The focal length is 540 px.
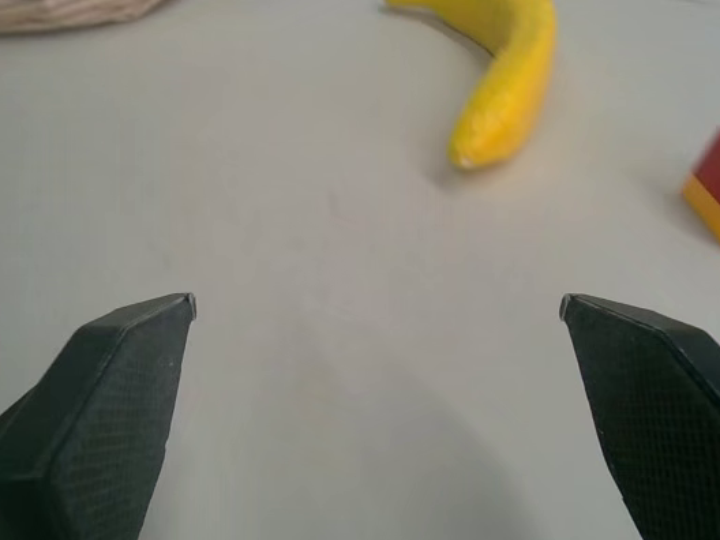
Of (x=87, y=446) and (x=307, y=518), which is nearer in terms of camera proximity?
(x=87, y=446)

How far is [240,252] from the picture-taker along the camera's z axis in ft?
0.587

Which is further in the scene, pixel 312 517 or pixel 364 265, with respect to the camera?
pixel 364 265

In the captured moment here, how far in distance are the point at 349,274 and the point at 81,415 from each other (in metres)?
0.119

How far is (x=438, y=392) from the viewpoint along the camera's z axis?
0.467 ft

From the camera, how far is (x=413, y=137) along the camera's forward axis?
0.230m

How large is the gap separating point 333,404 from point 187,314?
2.12 inches

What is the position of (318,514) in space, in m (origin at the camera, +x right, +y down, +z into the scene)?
(-0.009, 0.055, 0.119)

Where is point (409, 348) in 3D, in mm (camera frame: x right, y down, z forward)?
(14, 22, 153)

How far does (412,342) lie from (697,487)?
3.70 inches

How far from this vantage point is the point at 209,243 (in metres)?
0.181

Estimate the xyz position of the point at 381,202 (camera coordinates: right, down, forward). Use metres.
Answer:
(0.008, -0.025, 0.200)

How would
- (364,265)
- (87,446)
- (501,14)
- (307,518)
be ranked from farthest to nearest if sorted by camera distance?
1. (501,14)
2. (364,265)
3. (307,518)
4. (87,446)

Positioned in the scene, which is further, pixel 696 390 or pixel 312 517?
pixel 312 517

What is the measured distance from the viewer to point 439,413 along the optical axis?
5.42 inches

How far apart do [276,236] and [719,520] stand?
14.8cm

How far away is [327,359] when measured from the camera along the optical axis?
0.150m

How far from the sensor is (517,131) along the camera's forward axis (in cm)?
20.0

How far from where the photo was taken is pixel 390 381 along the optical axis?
145mm

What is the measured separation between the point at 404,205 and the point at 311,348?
0.240 feet

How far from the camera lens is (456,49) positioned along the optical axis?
28.6 centimetres

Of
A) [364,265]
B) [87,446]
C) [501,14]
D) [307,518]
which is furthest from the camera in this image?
[501,14]

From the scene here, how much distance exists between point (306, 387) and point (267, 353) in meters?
0.016
